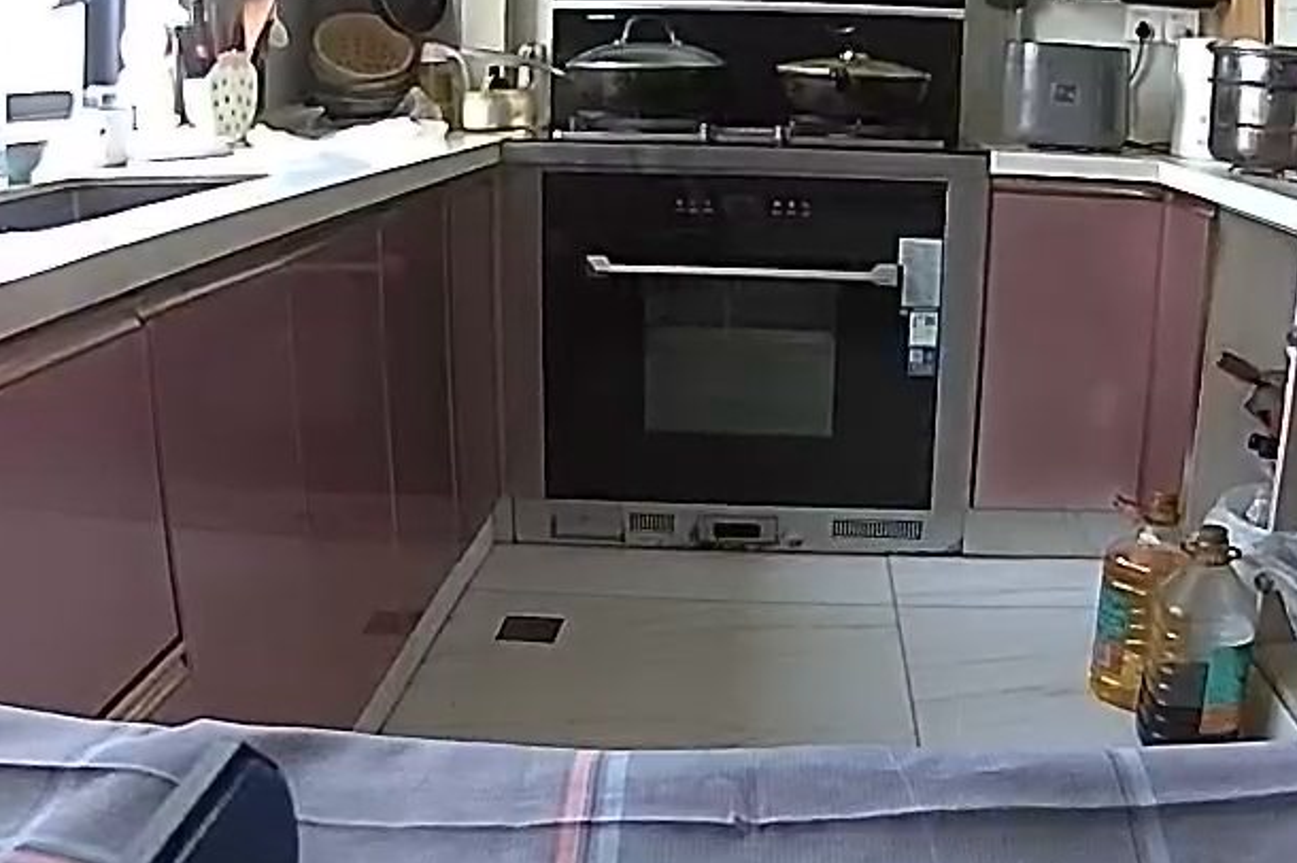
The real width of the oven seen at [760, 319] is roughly 0.84 m.
